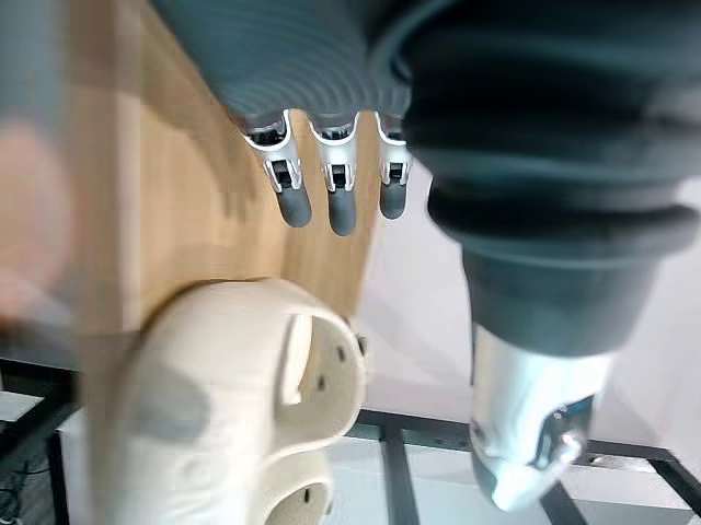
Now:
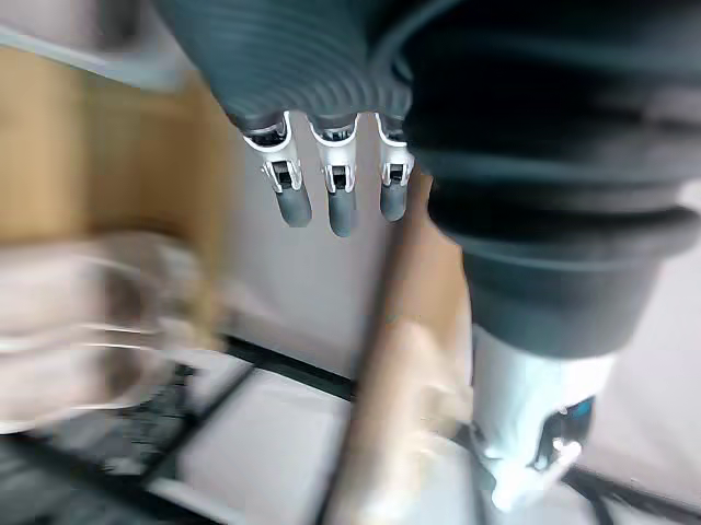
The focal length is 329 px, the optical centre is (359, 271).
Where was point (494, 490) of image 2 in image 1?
on the gripper
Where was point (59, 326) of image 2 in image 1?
out of view
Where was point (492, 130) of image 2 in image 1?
on the gripper
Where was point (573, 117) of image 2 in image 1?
on the gripper
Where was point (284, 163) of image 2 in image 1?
on the gripper
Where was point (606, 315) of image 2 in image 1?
on the gripper
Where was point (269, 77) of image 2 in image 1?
on the gripper
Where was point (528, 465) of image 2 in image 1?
on the gripper
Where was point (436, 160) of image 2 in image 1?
on the gripper
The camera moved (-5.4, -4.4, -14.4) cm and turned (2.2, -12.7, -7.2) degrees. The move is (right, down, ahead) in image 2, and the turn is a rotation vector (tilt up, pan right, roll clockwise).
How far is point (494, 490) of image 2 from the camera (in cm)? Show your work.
Match in image 1: it moves with the camera, so can't triangulate
Estimated depth ≈ 7.6 cm
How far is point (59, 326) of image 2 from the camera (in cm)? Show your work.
Match in image 1: out of view, so can't triangulate
Estimated depth ≈ 30.7 cm
